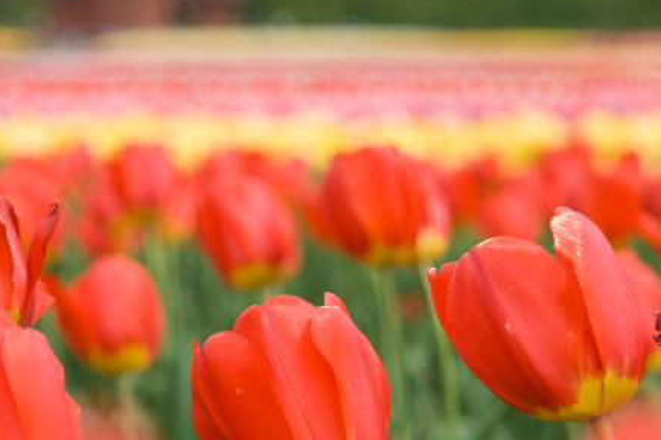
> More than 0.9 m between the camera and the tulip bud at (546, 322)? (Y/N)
N
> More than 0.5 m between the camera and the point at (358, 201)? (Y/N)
Y
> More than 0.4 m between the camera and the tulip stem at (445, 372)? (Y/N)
Y
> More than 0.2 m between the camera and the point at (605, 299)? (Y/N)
Y
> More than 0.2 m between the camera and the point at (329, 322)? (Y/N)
Y
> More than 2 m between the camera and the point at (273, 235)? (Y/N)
N
